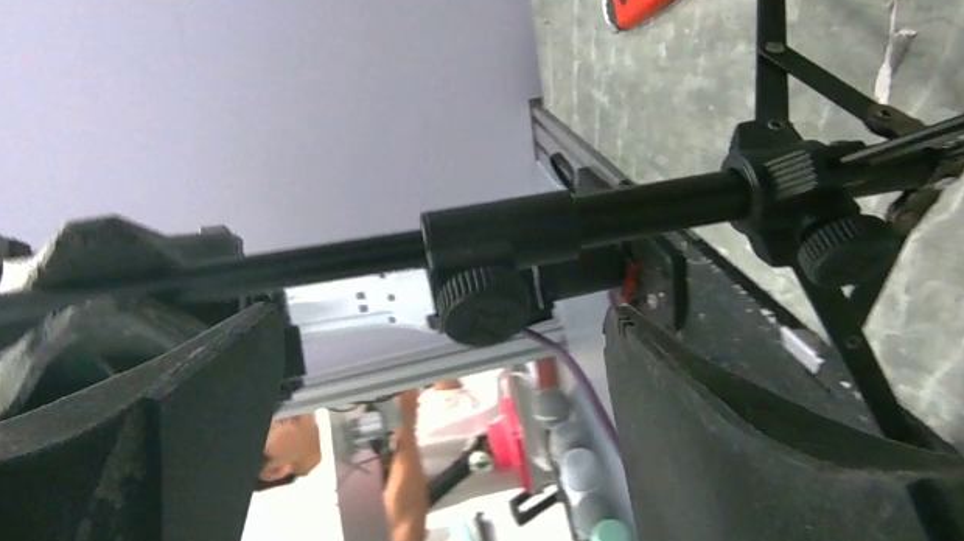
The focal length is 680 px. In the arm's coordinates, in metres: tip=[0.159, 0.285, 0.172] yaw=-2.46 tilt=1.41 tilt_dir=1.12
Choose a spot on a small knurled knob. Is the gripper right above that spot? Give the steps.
Small knurled knob: pixel (852, 244)
Going straight down, the gripper lands at: (490, 301)
Error right in the image ≈ 0.001 m
Error up in the image ≈ -0.007 m (measured parallel to the ground, though from here the point appears above the landing spot)
Image right, in the arm's axes = (cos(yaw), sin(yaw)) = (cos(-2.46), sin(-2.46)) = (-0.777, -0.630)
Image up, in the arm's axes = (-sin(yaw), cos(yaw)) = (0.630, -0.777)
Move = error right * image right + error up * image up = 0.001 * (-0.777, -0.630) + (-0.007) * (0.630, -0.777) = (-0.005, 0.005) m
Target = tip + move = (0.159, 0.285) + (-0.005, 0.005) = (0.154, 0.290) m
Distance to move = sqrt((-0.005)^2 + 0.005^2) = 0.007 m
Lined up (within 0.02 m)? 0.007 < 0.02, so yes
